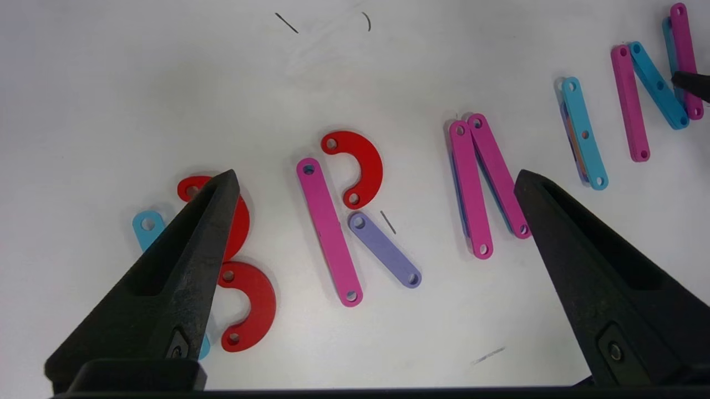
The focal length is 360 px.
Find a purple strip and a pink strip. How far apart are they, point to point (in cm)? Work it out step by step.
Purple strip: at (384, 249), depth ≈ 31.5 cm
Pink strip: at (329, 230), depth ≈ 29.9 cm
Gap in the image plane ≈ 5.1 cm
Depth gap = 31.5 - 29.9 = 1.6 cm
Distance = sqrt(gap in the image plane^2 + depth gap^2) = sqrt(5.1^2 + 1.6^2) = 5.3 cm
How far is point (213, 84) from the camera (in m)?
0.29
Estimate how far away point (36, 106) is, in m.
0.26
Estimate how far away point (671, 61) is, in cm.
40.3
